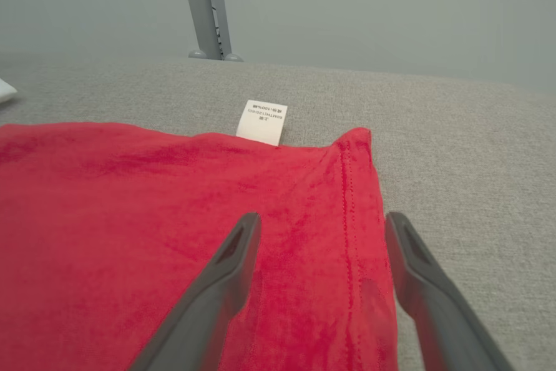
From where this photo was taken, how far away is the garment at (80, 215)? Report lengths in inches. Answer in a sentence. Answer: The camera is separated from the garment at (80, 215) by 5 in.
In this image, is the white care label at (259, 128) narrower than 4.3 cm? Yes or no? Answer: Yes.
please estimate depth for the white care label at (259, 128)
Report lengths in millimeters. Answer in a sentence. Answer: Measured from the camera, the white care label at (259, 128) is 181 mm away.
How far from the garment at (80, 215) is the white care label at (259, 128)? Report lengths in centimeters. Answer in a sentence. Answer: The real-world distance between the white care label at (259, 128) and the garment at (80, 215) is approximately 10 cm.
